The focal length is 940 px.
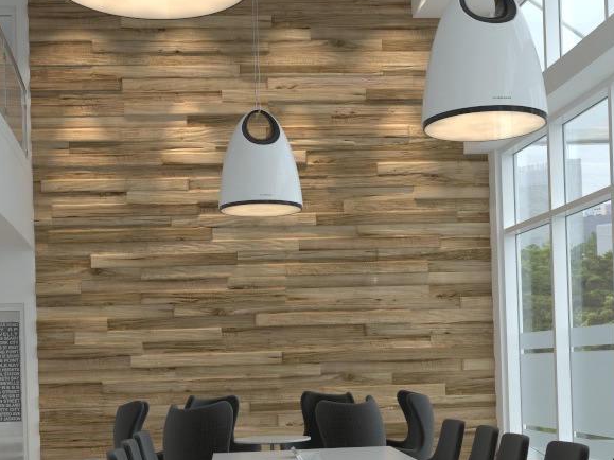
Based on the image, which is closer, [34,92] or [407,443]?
[407,443]

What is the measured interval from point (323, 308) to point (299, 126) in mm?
2491

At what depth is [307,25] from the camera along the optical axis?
13.2 meters

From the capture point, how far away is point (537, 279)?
39.1 ft

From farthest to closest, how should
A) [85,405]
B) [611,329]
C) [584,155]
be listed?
[85,405] > [584,155] > [611,329]

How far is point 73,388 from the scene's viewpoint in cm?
1243

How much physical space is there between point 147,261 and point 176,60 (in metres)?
2.73

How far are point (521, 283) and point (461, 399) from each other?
175cm

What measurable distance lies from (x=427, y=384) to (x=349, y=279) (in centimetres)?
178

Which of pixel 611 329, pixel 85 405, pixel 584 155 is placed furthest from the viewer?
pixel 85 405

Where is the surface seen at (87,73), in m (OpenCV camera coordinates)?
(-2.92, -2.06, 13.05)

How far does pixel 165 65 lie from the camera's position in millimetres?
13109

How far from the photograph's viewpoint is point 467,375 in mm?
12660

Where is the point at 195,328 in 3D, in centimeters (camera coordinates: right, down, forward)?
(-149, 131, 1260)

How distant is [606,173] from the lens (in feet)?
33.3

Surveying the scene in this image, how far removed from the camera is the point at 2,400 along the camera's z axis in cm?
1249

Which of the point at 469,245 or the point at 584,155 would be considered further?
the point at 469,245

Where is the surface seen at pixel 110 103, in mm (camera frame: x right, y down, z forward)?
(-2612, -1663, 12988)

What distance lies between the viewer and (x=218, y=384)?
1247cm

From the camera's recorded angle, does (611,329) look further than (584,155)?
No

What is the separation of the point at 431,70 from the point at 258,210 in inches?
145

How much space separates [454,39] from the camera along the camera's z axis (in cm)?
653

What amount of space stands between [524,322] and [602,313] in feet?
7.34
